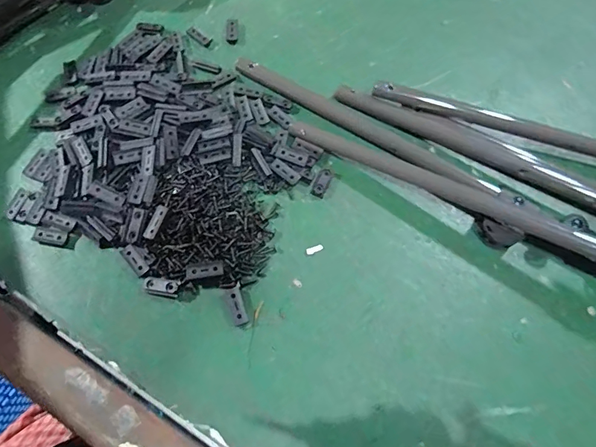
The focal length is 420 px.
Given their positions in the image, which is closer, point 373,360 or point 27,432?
point 373,360

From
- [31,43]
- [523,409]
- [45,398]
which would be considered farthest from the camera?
[31,43]

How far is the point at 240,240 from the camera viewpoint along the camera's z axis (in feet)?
1.39

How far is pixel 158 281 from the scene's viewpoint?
0.40 m

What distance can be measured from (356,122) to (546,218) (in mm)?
215

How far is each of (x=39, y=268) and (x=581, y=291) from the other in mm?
531

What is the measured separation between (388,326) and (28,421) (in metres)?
0.45

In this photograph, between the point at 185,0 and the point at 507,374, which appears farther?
the point at 185,0

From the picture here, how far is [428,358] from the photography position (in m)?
0.40

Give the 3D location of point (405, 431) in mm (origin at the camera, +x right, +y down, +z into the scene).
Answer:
(88, 174, 375)

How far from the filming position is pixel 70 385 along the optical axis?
0.36 metres

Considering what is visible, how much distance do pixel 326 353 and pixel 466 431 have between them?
131mm

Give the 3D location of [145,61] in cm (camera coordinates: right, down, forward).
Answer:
(-18.5, -19.5, 48.9)

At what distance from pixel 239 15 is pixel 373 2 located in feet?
0.59

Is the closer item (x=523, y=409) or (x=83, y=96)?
(x=523, y=409)

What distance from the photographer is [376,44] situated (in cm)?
54.6

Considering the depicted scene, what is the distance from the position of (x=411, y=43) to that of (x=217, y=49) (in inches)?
9.80

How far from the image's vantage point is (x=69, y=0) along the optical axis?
537 mm

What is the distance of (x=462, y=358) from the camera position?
16.08 inches

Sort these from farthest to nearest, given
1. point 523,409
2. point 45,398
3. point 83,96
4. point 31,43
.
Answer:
point 31,43 → point 83,96 → point 523,409 → point 45,398

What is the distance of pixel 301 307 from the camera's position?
0.41 metres

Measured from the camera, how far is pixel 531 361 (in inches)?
16.20

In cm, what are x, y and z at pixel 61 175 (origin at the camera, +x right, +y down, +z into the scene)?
(-24.8, -5.0, 42.3)
